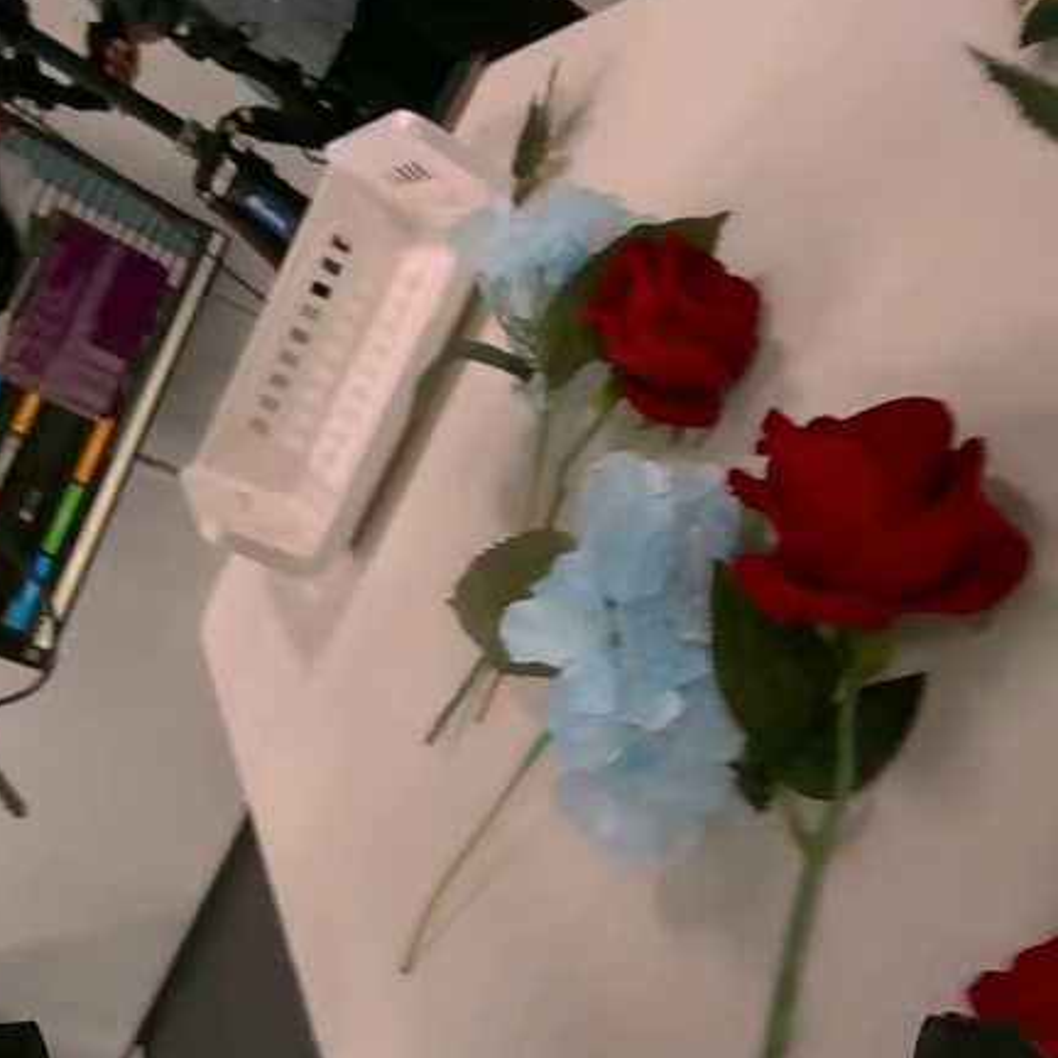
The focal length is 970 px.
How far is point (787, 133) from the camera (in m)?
0.489
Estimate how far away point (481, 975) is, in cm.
45.6
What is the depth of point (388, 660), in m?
0.676
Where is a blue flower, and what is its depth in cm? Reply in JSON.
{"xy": [640, 726], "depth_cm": 32.0}
